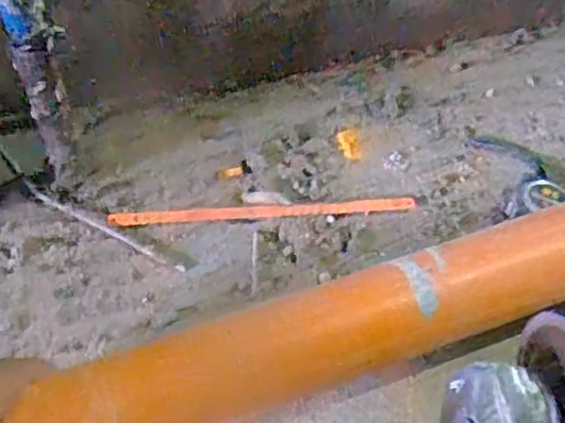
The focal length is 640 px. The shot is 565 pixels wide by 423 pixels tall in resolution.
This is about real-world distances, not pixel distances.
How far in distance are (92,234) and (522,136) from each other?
497 millimetres

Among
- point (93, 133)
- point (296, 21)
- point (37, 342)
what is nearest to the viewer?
point (37, 342)

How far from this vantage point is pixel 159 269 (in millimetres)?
606

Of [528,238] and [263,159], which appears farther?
[263,159]

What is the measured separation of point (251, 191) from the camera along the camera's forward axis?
2.221 feet

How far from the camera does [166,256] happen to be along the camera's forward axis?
61.3 cm

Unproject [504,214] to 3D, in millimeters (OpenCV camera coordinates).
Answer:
(230, 3, 673)

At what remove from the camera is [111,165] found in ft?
2.148

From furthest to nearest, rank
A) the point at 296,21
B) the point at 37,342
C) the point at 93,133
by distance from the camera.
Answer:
the point at 296,21, the point at 93,133, the point at 37,342

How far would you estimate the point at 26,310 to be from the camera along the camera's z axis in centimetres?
56.9

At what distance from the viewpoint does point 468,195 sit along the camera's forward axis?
706mm

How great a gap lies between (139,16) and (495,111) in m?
0.419

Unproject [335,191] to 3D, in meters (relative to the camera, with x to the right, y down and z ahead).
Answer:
(0.057, -0.021, 0.696)

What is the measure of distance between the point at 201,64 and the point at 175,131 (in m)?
0.083

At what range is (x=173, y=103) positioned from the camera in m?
0.699

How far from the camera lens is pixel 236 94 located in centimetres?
72.2

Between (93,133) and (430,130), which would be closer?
(93,133)

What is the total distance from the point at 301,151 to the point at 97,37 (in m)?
0.245

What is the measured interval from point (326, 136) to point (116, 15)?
25.8 centimetres

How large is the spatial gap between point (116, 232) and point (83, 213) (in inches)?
1.53

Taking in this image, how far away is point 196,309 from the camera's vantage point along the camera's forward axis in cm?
58.7

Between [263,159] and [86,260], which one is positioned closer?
[86,260]

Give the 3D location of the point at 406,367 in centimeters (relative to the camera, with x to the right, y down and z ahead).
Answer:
(11.0, 13.7, 57.1)
